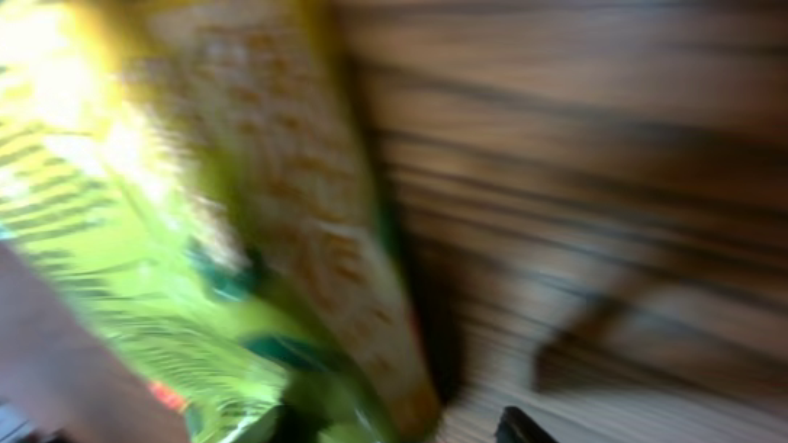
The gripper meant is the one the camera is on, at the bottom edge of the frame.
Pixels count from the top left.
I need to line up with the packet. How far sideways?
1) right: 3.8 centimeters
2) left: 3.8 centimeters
2

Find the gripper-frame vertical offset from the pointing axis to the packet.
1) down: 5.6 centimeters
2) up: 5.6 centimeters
2

